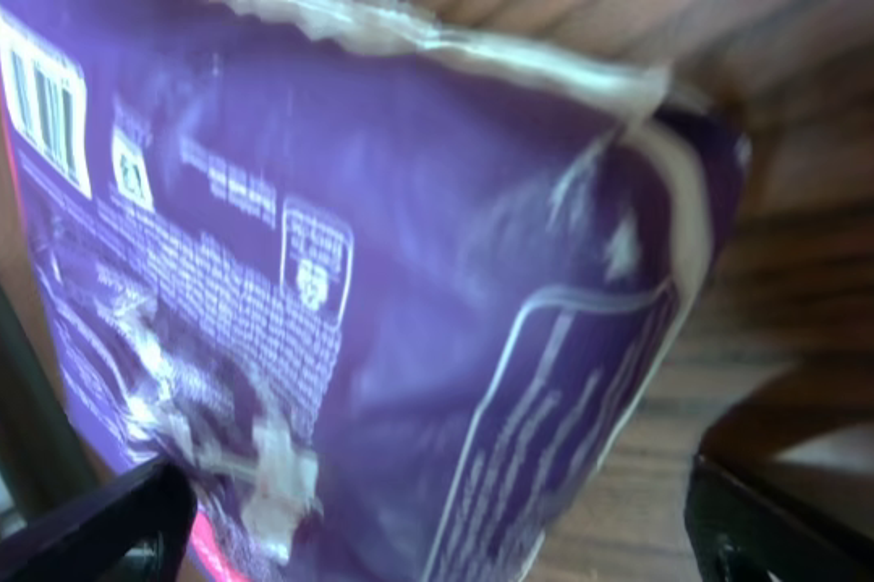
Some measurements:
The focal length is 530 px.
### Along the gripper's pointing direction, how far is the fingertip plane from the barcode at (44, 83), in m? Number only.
0.014

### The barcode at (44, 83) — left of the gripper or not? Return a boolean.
true

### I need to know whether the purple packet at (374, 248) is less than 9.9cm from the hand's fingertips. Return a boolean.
true

